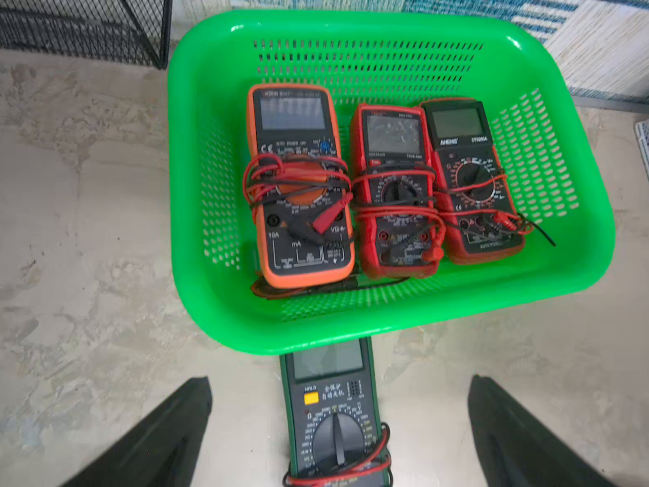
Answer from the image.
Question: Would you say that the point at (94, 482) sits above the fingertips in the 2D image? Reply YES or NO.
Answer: NO

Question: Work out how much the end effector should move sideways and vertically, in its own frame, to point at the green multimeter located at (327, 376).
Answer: 1.4 cm left / 12.2 cm down

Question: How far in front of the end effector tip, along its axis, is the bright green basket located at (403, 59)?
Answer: 26.9 cm

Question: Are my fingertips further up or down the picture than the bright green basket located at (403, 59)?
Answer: down

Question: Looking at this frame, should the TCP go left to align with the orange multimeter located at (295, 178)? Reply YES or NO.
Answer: YES

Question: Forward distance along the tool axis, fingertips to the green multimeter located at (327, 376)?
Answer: 10.0 cm

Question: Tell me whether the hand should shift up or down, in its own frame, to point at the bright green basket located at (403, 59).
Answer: up

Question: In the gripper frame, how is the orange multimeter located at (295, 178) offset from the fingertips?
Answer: 3.8 cm left / 2.9 cm up / 15.2 cm forward

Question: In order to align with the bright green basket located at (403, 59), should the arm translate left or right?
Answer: right

